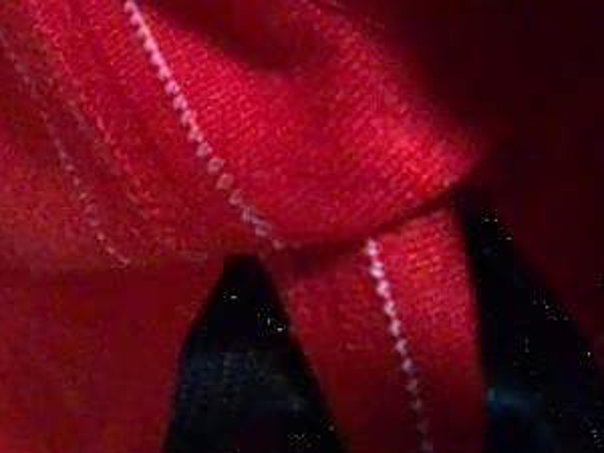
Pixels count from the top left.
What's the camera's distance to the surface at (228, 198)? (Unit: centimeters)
6.5 cm
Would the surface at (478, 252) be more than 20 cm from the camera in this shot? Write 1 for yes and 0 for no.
0
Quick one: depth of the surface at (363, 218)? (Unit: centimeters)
6.3 cm
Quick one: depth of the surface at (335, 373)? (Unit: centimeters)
6.4 cm
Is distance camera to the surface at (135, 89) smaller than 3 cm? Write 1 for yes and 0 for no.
0
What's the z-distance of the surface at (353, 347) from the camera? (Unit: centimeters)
6.4 cm
